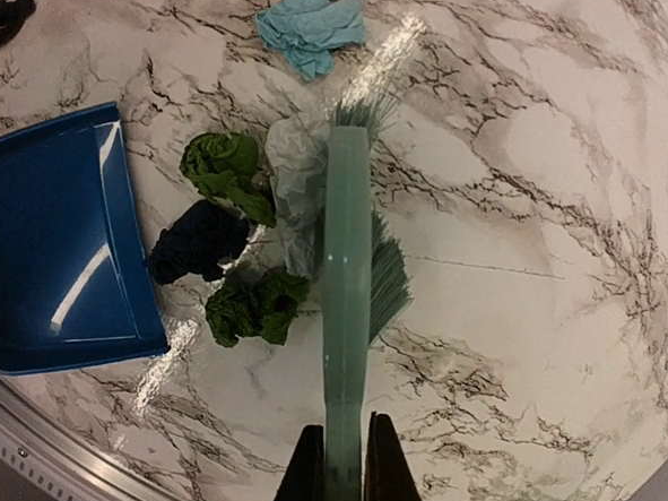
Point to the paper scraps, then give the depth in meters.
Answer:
(224, 167), 0.159 meters

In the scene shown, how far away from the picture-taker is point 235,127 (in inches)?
6.82

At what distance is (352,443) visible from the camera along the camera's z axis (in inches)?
3.10

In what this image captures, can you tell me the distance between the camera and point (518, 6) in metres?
0.161

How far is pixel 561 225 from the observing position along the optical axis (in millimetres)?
196

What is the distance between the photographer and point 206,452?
22.8 cm

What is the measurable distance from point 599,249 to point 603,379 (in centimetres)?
10.7

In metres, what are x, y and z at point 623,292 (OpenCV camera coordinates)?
(0.194, 0.029, 0.212)

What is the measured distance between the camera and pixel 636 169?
0.188 metres

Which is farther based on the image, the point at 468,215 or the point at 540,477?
the point at 540,477

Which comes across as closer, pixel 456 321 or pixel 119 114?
pixel 119 114

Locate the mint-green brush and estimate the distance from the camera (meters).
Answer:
(346, 258), 0.080 meters

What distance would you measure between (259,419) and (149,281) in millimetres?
106

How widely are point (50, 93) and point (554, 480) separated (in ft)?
1.503

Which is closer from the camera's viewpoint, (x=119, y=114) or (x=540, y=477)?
(x=119, y=114)

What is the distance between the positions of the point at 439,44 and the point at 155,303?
0.633 feet

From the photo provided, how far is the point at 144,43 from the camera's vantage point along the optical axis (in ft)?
0.519

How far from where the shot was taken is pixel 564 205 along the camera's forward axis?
19.2cm

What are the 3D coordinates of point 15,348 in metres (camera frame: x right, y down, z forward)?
(-0.184, 0.058, 0.168)
